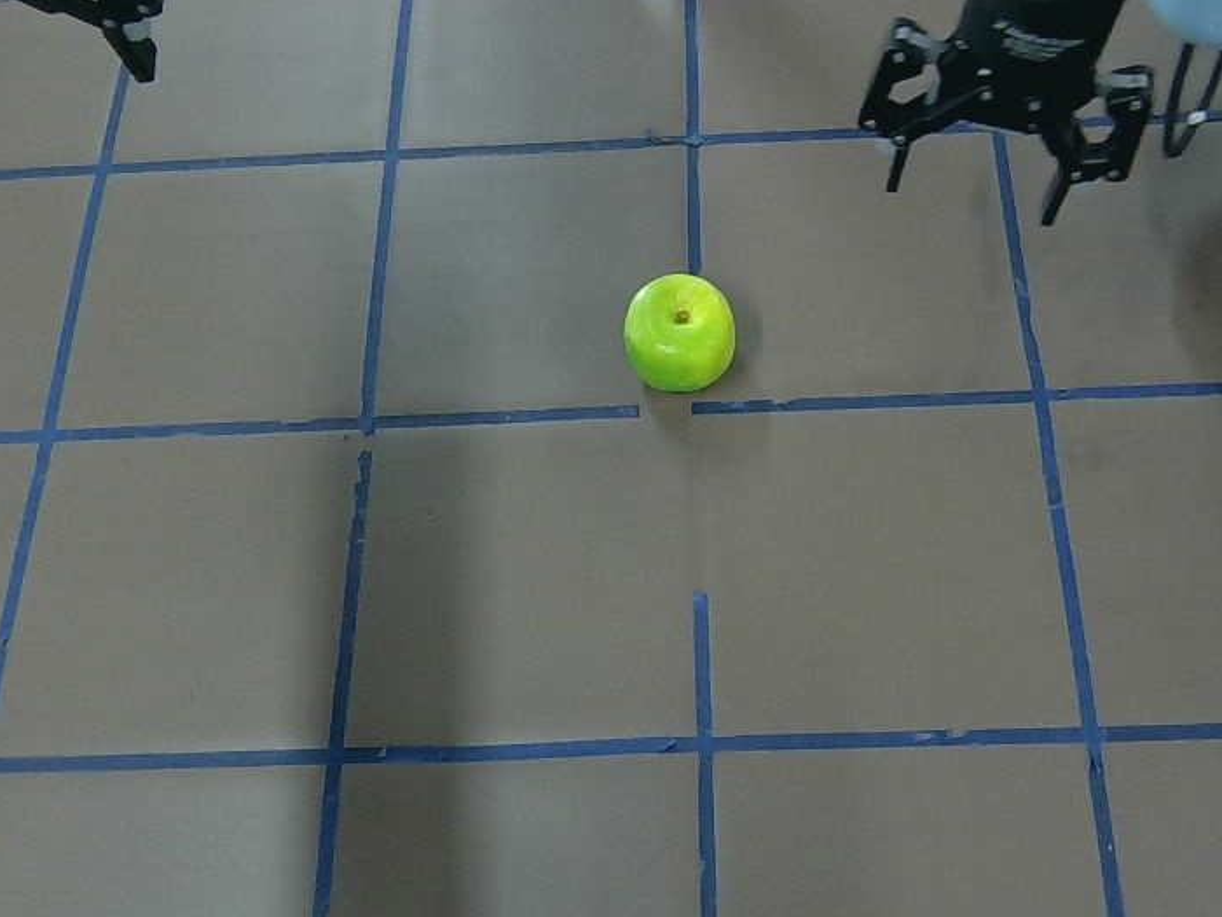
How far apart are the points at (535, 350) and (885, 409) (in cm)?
26.2
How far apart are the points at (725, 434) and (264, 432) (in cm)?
34.0
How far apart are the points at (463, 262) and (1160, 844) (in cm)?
63.1
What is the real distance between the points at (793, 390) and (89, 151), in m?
0.617
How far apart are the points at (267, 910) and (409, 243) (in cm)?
48.8
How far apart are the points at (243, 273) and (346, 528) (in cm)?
23.7
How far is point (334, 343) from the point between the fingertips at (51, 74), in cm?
36.6
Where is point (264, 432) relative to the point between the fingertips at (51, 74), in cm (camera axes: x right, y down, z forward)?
-0.9, 16.9, 32.7
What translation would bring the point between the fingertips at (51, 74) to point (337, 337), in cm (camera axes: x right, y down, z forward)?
3.8, 9.7, 35.4
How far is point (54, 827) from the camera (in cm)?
79.0
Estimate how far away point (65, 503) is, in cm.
87.7
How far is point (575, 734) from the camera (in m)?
0.792
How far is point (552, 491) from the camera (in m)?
0.866
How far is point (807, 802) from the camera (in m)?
0.769
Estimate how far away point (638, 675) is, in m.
0.804
